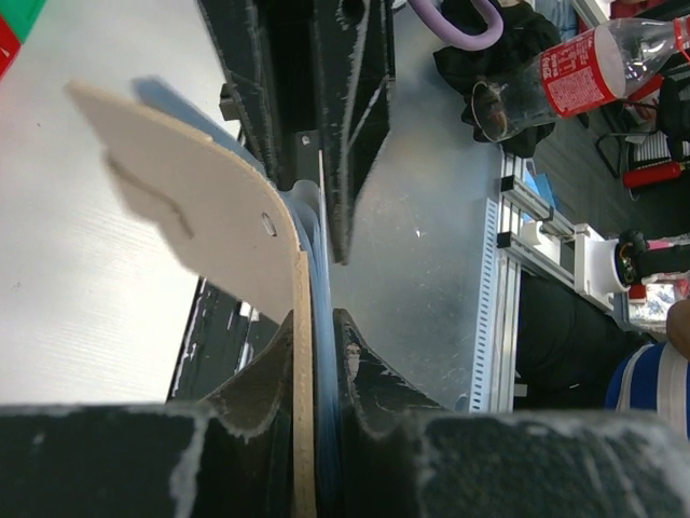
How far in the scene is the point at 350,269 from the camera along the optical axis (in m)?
0.590

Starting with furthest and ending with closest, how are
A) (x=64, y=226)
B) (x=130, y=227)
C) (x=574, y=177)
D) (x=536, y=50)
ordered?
(x=574, y=177) → (x=536, y=50) → (x=130, y=227) → (x=64, y=226)

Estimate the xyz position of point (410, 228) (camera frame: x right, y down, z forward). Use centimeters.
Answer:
(9.3, -4.5, 67.9)

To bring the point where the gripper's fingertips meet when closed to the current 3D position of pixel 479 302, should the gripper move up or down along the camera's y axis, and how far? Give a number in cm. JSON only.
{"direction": "down", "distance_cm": 5.2}

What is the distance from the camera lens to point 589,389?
0.977m

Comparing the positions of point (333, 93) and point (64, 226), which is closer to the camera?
point (333, 93)

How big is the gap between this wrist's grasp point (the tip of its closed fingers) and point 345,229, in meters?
0.032

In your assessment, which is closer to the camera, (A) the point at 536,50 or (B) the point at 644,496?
(B) the point at 644,496

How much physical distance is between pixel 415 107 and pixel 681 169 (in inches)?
156.05

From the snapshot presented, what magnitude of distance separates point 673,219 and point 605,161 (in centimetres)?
97.4

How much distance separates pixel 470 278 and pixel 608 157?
3.734 metres

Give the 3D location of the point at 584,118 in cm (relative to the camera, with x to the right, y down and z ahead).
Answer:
(182.9, -107.7, 362.4)

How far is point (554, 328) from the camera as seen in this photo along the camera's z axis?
89.5 cm

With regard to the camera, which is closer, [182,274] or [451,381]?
[182,274]

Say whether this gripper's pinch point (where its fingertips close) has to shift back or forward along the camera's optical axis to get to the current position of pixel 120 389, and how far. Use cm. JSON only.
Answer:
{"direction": "forward", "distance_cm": 24.4}

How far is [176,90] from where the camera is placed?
464mm

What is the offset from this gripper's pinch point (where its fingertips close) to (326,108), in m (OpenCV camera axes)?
(0.002, -0.068, 0.002)

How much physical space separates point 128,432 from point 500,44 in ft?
2.942

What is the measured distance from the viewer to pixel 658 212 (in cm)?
417.9

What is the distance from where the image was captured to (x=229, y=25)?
150mm

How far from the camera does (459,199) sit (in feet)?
2.545

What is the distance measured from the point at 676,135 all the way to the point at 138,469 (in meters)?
4.359

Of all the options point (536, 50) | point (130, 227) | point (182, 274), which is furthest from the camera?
point (536, 50)

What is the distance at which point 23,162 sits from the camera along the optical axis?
366 millimetres

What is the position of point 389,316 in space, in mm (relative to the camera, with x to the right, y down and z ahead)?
(59, 77, 626)

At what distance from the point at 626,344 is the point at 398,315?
67.4 cm

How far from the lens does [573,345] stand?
36.72 inches
